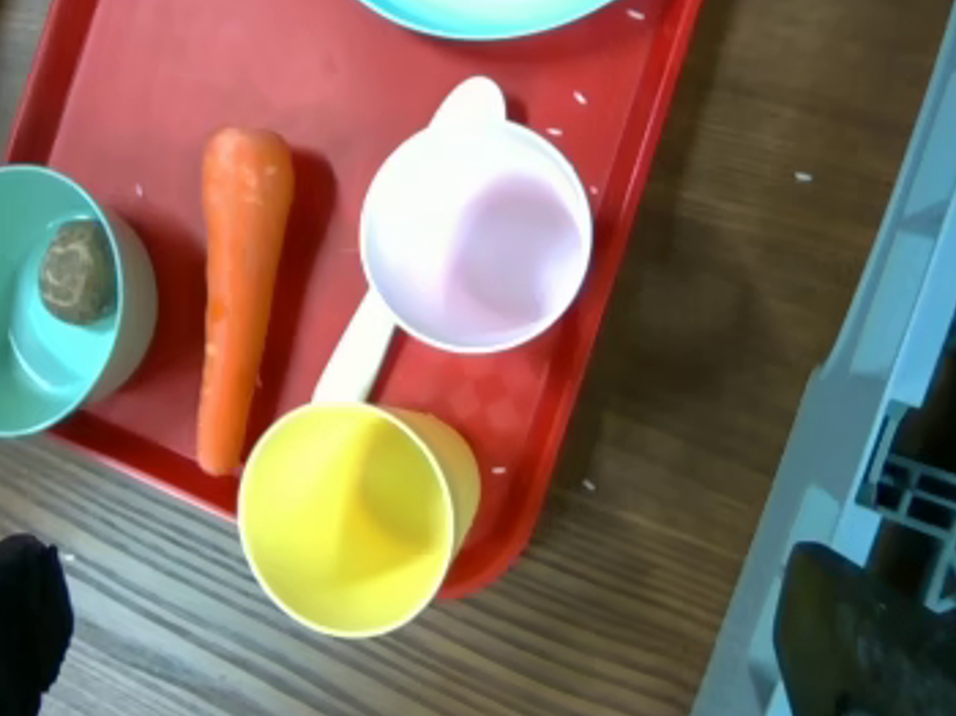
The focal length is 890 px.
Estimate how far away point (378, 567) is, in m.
0.331
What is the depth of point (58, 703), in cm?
41.6
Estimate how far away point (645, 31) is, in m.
0.357
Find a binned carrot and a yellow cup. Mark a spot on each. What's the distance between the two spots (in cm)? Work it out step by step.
Binned carrot: pixel (247, 159), depth ≈ 36.5 cm
Yellow cup: pixel (361, 479), depth ≈ 35.7 cm
Offset in the image plane ≈ 13.8 cm
Depth offset = 36.5 - 35.7 = 0.8 cm
Total distance = sqrt(offset in the image plane^2 + depth offset^2) = sqrt(13.8^2 + 0.8^2) = 13.8 cm
